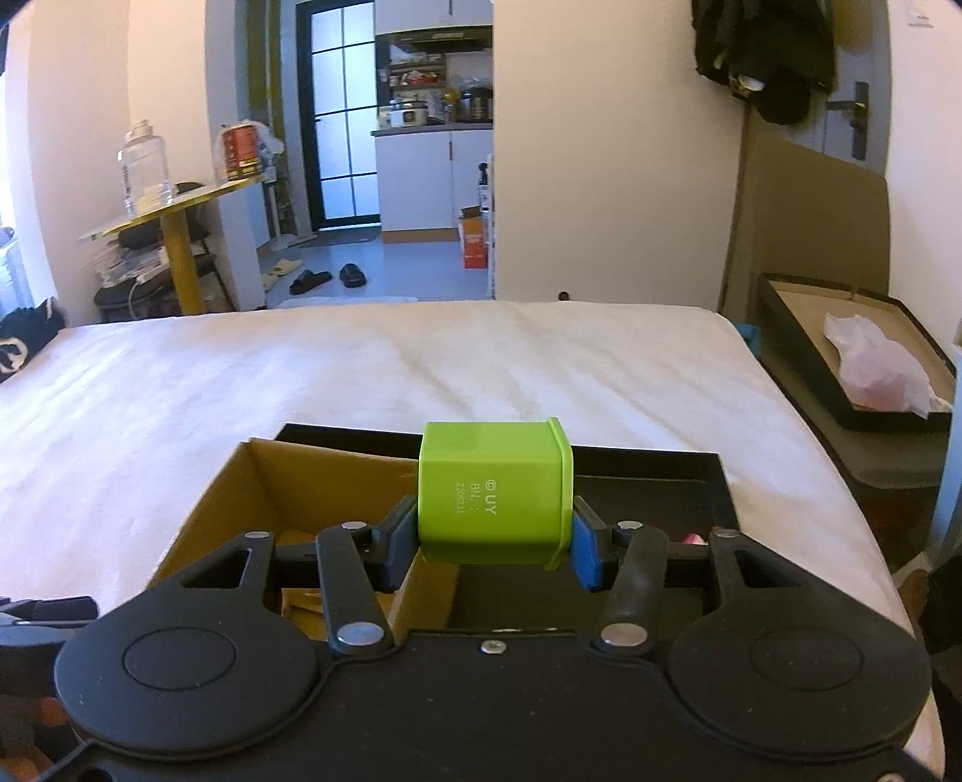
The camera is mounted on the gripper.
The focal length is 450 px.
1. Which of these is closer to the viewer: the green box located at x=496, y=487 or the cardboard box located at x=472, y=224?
green box
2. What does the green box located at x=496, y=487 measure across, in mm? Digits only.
42
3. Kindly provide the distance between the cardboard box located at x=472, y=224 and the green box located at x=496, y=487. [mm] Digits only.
2175
